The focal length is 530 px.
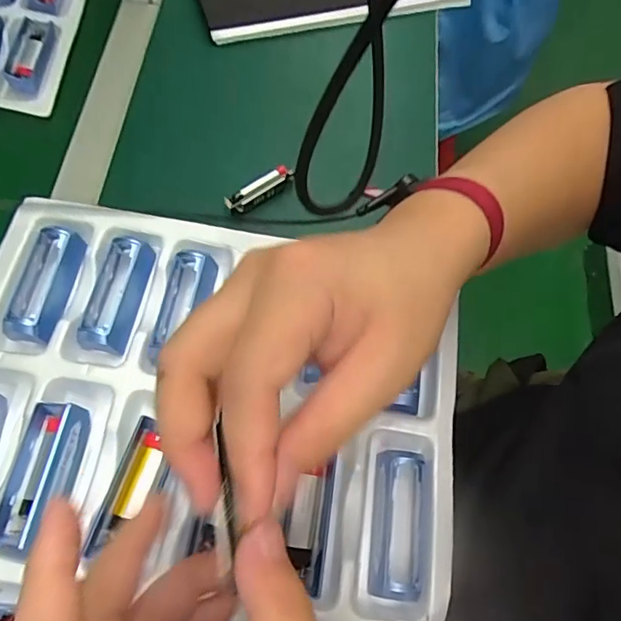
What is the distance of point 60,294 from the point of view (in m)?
0.354

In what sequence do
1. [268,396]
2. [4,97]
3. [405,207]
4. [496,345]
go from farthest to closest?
[496,345], [4,97], [405,207], [268,396]

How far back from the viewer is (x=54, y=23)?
0.532 m

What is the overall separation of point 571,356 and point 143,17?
0.664 meters

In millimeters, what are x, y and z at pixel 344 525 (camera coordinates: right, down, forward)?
(19, 121, 296)

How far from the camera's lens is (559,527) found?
340 millimetres

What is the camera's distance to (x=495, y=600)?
1.092 feet

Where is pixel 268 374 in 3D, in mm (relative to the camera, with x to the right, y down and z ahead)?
(-13, 20, 166)

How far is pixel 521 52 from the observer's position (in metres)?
0.985

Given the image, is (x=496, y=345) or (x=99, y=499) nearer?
(x=99, y=499)

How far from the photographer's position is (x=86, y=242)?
14.59 inches

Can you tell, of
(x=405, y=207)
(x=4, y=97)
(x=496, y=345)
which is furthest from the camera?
(x=496, y=345)

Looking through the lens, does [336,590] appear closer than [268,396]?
No

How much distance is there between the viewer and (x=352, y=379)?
7.46 inches

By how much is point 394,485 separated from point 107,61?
0.589 meters

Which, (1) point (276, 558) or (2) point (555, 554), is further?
(2) point (555, 554)

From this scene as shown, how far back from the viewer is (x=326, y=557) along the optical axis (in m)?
0.289

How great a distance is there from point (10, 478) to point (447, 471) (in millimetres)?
253

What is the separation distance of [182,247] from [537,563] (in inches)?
12.30

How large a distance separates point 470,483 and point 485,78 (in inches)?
34.65

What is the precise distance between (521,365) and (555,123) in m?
0.298

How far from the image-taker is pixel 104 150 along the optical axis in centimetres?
70.9

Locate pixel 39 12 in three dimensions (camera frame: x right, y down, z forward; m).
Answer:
(-0.274, -0.301, 0.532)
